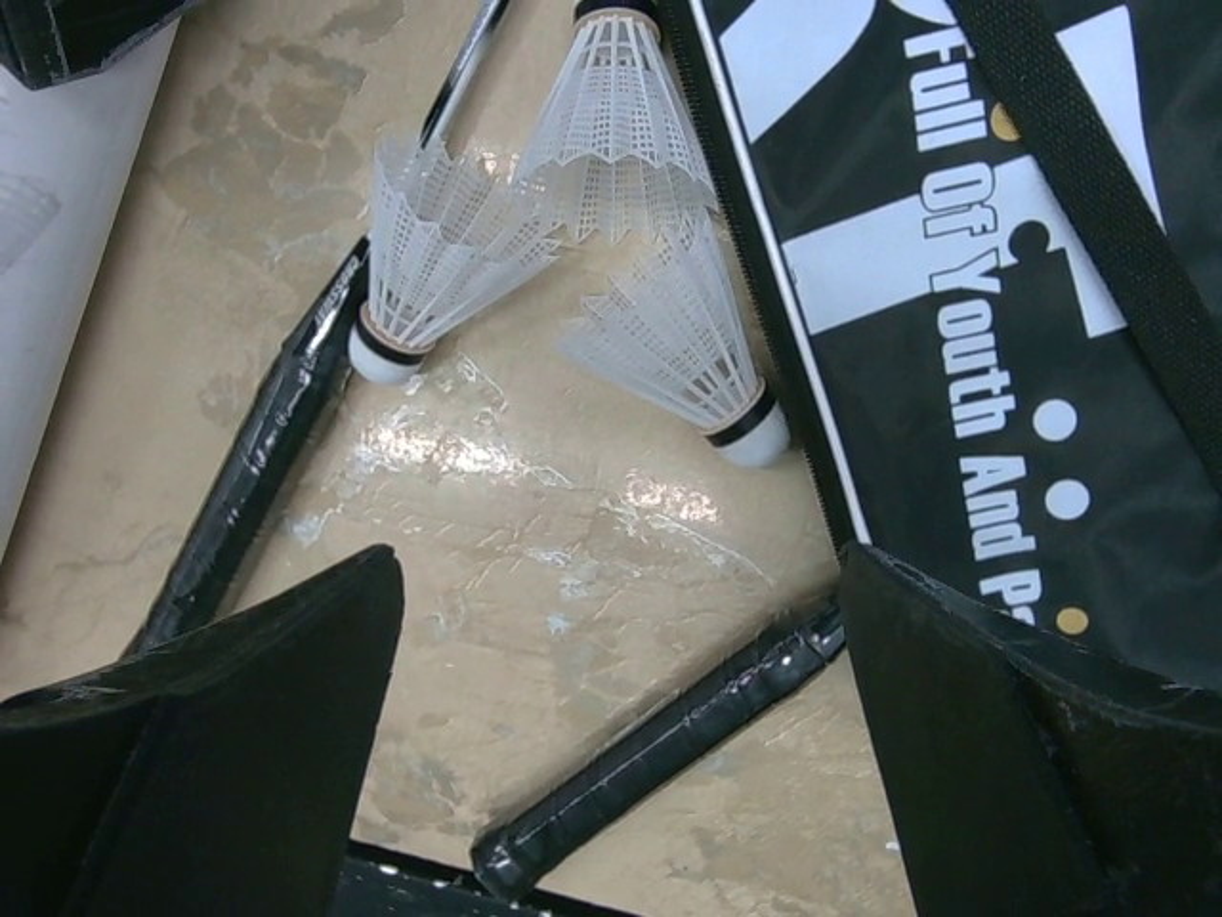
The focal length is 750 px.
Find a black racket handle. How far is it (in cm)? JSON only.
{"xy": [524, 849], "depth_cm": 28.6}
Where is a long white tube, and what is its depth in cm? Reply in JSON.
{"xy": [69, 138], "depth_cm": 23.6}
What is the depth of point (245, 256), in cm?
28.0
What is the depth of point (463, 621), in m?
0.297
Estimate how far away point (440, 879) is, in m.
0.324
